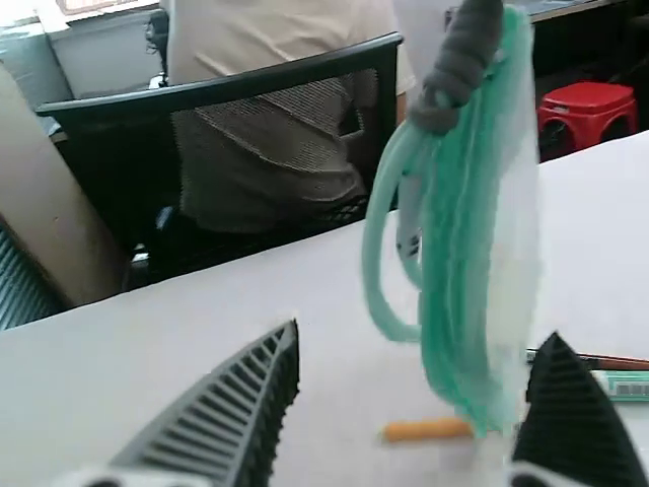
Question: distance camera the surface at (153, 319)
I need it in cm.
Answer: It's 47.3 cm away.

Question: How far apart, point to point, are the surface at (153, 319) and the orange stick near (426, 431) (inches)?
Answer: About 11.9 in, straight-line.

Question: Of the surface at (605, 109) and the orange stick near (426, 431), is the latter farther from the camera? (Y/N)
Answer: N

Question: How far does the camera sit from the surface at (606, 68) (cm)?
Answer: About 213.0 cm.

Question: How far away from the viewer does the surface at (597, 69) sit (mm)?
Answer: I'd estimate 2147 mm.

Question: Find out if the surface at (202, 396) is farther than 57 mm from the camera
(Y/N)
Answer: Y

